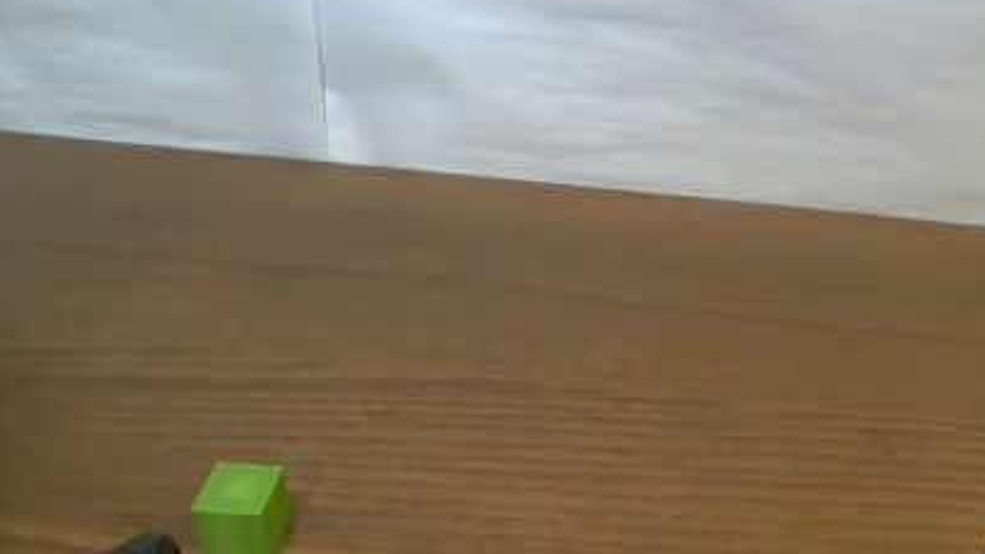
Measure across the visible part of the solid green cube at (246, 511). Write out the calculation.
True span ≈ 3.4 cm
Endpoints: (194, 509), (289, 513)
Span in pixels = √((289 - 194)² + (513 - 509)²) = 95 px
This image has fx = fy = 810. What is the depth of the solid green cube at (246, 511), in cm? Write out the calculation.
Distance = focal length · true span / span in pixels = 810 · 3.4 / 95 = 29.0 cm
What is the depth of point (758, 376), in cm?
43.9
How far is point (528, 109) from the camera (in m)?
0.610
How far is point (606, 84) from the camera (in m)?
0.595
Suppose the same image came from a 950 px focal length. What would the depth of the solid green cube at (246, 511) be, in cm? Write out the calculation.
Distance = focal length · true span / span in pixels = 950 · 3.4 / 95 = 34.0 cm
